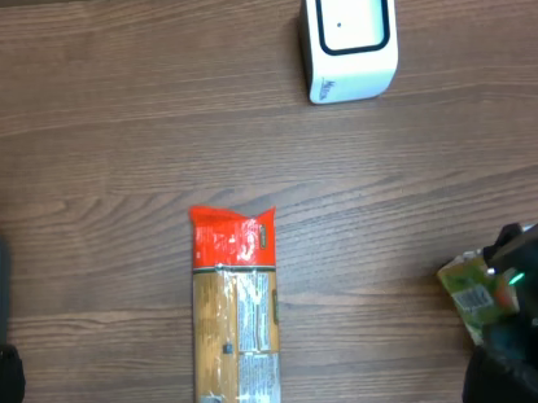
Q: Question for the scene: gripper goes 20 cm ahead in its facing direction — is the small white box scanner @ (348, 12) still beyond it?
A: yes
Q: In the end effector's frame, where vertically is the small white box scanner @ (348, 12) compared with the gripper's line of pointing in centimeters?
A: 7.5 up
Q: Where does the small white box scanner @ (348, 12) sit, left or right, with respect to the gripper?
A: right
Q: How far in front of the end effector tip, along its axis, is the green packet @ (484, 296) in centimeters? Number only.
A: 21.9
Q: Is the green packet @ (484, 296) right of the gripper or left of it?
A: right
